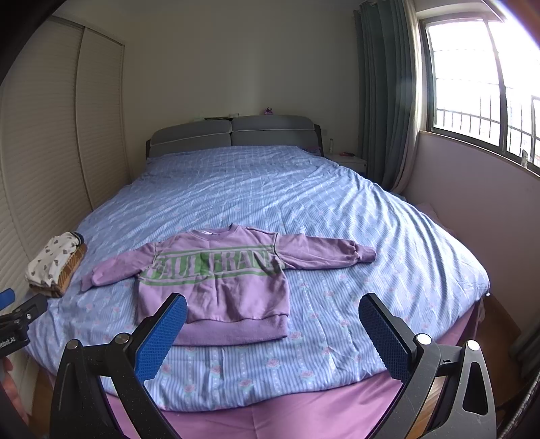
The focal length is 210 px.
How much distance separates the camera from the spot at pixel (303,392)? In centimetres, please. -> 26.0 centimetres
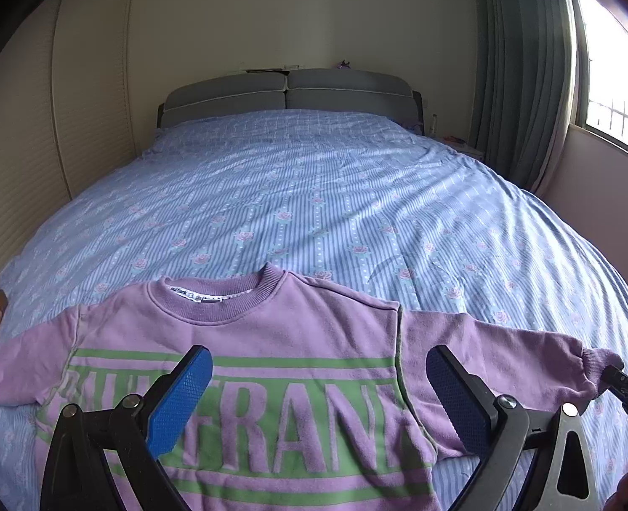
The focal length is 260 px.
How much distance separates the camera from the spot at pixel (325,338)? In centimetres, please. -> 22.6 centimetres
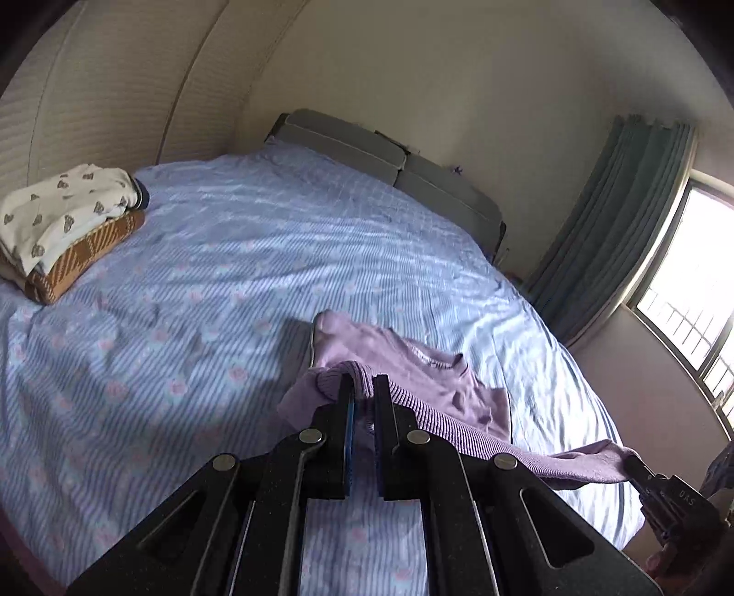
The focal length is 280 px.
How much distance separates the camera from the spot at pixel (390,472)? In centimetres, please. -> 7.1 centimetres
